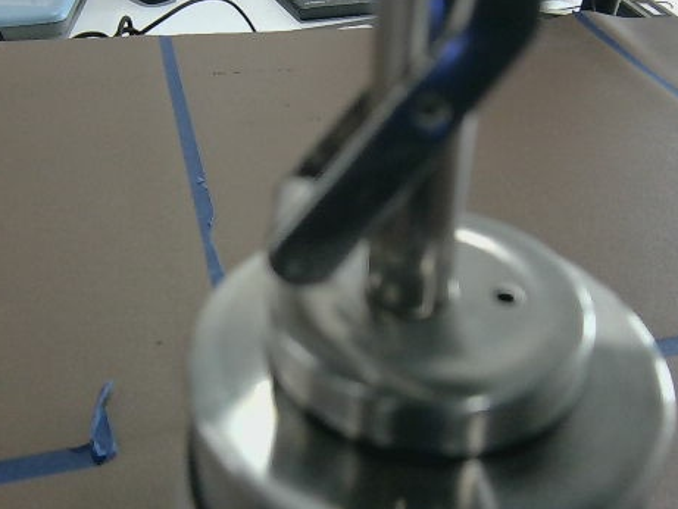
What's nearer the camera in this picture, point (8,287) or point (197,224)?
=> Point (8,287)
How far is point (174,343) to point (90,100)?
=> 24.2 cm
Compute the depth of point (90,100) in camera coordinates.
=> 46.6 cm
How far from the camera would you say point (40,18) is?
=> 74.5 cm
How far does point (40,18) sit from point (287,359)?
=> 75.5 cm
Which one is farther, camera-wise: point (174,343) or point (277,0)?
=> Point (277,0)
